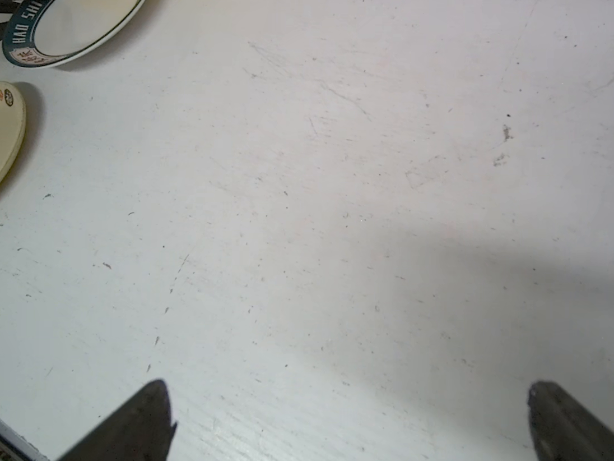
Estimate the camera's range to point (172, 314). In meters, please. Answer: The camera is 0.28 meters from point (172, 314).
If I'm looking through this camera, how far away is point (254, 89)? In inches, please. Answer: The camera is 12 inches from point (254, 89).
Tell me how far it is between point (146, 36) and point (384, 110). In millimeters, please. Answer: 269 millimeters
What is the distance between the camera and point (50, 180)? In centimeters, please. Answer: Somewhere near 37 centimeters.
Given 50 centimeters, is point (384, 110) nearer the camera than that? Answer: Yes.
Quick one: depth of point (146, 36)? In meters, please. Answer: Roughly 0.38 meters.
